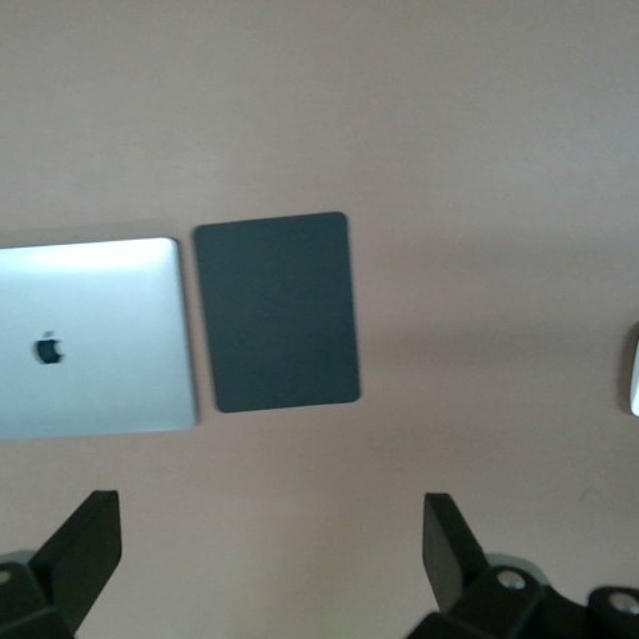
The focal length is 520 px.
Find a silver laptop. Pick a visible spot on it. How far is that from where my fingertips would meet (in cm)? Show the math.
Where the fingertips would meet: at (271, 520), depth: about 16.4 cm
Silver laptop: at (37, 340), depth: about 55.6 cm
Forward = object depth - fingertip depth = 55.6 - 16.4 = 39.2 cm
Right of the fingertips: about -27.7 cm
Down from the fingertips: about -4.6 cm
Straight-line distance = sqrt(forward^2 + right^2 + down^2) = sqrt(39.2^2 + (-27.7)^2 + (-4.6)^2) = 48.2 cm
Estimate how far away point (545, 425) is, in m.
0.59
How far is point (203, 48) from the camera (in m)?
0.50
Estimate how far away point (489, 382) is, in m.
0.58
